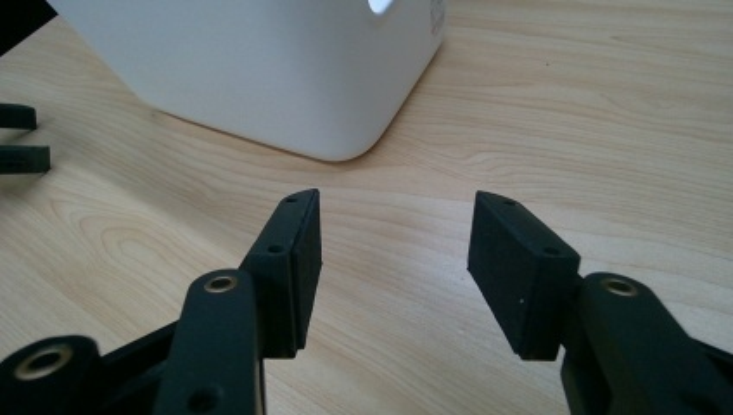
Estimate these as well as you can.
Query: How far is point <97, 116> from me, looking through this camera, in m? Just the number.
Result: 0.365
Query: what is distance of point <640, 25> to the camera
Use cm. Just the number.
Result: 27.5
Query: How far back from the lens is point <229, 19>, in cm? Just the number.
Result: 17.4
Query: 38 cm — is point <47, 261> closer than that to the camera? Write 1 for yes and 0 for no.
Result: 1
